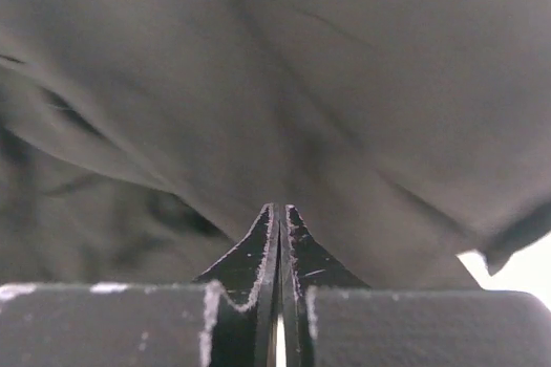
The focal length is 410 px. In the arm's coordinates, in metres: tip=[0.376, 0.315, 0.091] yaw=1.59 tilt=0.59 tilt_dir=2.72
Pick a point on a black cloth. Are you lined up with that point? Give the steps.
Black cloth: pixel (394, 72)
Where the gripper would land: (249, 157)
Error right in the picture ~ 0.074 m
Error up in the picture ~ 0.039 m
Picture right, in the arm's axes = (cos(yaw), sin(yaw)) = (cos(1.59), sin(1.59)) = (-0.019, 1.000)
Picture up, in the arm's axes = (-sin(yaw), cos(yaw)) = (-1.000, -0.019)
Move = error right * picture right + error up * picture up = 0.074 * (-0.019, 1.000) + 0.039 * (-1.000, -0.019) = (-0.040, 0.073) m
New position = tip + move = (0.376, 0.315) + (-0.040, 0.073) = (0.336, 0.388) m
Distance to move = sqrt((-0.040)**2 + 0.073**2) = 0.083 m
Lined up (within 0.02 m)? 0.083 >= 0.02, so no
